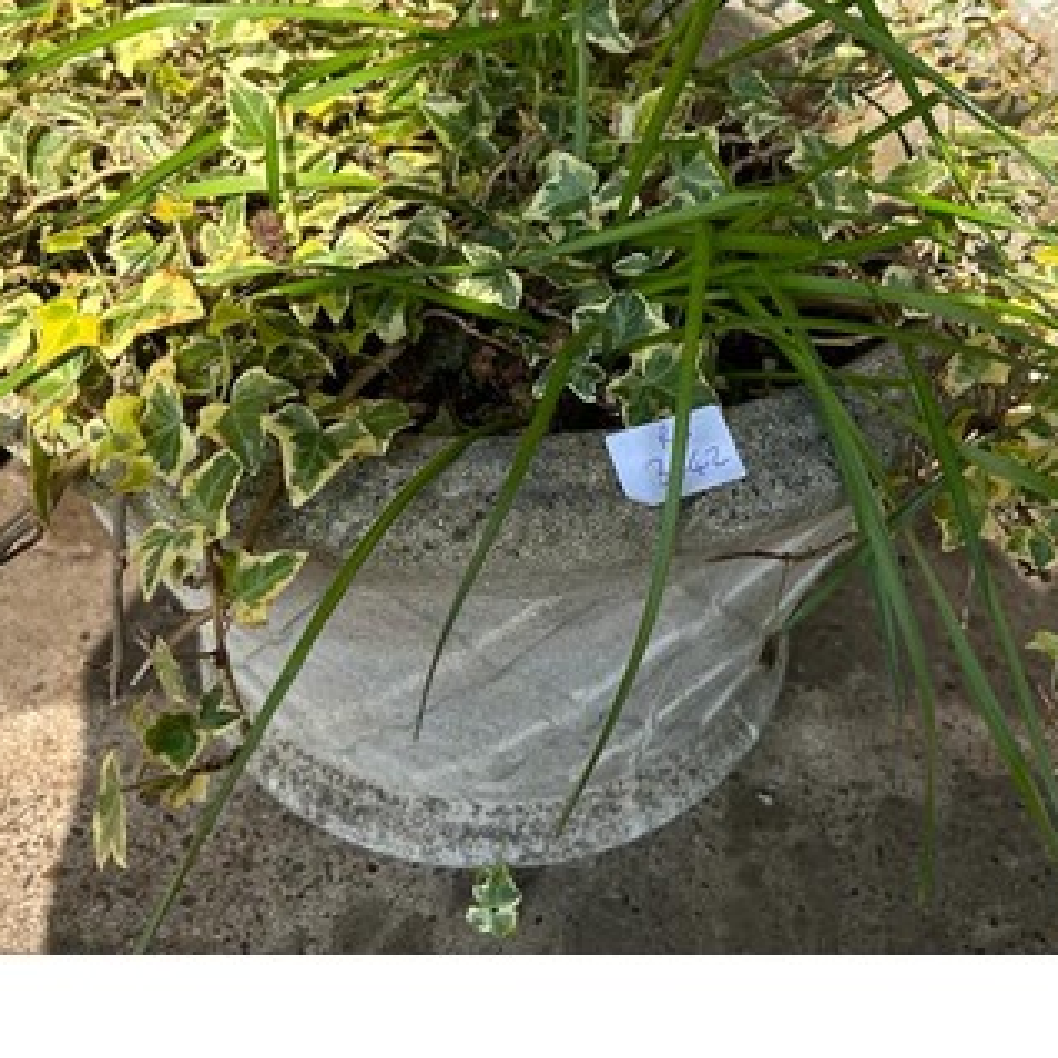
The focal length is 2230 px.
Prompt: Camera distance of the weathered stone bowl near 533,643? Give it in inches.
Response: Around 41.3 inches.

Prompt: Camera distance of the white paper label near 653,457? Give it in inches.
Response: Around 37.1 inches.

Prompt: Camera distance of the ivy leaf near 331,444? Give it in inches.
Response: Around 36.7 inches.

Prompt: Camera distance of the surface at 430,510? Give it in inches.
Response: Around 37.6 inches.

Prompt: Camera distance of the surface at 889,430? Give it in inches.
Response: Around 39.3 inches.

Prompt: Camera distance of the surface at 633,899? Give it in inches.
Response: Around 46.7 inches.

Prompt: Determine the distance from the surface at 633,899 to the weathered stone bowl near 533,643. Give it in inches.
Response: Around 8.4 inches.

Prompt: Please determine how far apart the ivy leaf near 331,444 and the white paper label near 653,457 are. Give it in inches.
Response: Around 5.4 inches.

